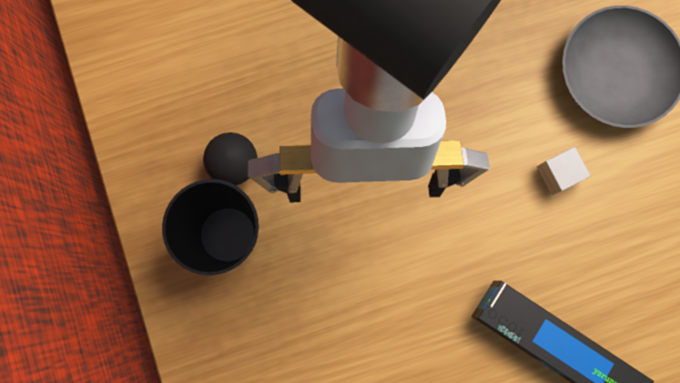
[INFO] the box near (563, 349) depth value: 71.3 cm
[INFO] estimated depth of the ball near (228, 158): 71.8 cm
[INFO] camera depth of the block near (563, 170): 73.9 cm
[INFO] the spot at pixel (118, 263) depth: 81.0 cm
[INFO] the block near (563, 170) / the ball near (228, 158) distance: 35.1 cm
